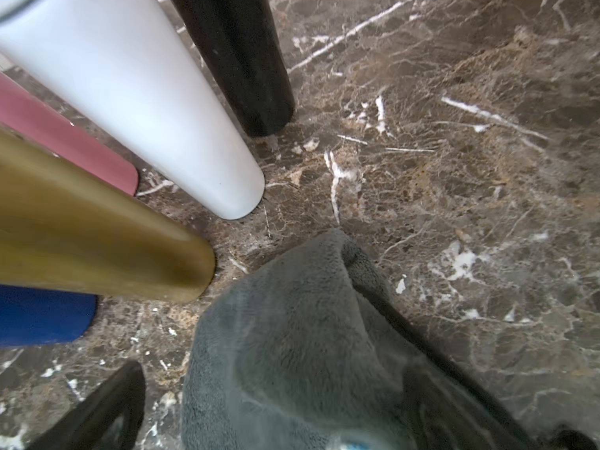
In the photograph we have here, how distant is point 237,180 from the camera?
8.31 inches

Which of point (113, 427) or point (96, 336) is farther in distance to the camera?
point (96, 336)

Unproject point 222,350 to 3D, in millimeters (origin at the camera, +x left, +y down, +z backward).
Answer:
(60, 90, -199)

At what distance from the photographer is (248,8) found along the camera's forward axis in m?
0.176

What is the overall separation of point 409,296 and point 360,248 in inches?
1.93

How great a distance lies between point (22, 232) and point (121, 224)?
47 mm

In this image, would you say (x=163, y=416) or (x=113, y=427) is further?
(x=163, y=416)

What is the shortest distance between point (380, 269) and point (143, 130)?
191mm

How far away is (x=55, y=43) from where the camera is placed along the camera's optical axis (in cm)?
8.4

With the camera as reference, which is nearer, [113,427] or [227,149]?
[113,427]

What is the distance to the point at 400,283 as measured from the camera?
0.218 meters

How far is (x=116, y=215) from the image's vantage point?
0.450 ft

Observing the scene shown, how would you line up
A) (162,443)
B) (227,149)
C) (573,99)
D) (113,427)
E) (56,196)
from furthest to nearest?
(573,99) > (162,443) > (227,149) > (56,196) > (113,427)

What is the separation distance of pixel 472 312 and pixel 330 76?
242 mm

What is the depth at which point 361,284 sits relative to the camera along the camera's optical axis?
21.0 centimetres

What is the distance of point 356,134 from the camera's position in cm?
26.3

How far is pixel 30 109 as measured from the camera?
0.188m

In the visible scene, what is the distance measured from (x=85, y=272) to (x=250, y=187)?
136mm

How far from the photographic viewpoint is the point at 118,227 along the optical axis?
0.138 meters

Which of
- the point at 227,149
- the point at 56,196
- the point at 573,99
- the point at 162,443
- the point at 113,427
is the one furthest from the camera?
the point at 573,99

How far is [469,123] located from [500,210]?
77mm

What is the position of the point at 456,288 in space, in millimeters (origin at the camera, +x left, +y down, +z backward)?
(-115, 44, -211)

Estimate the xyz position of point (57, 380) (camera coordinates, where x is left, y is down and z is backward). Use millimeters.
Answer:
(245, 146, -241)
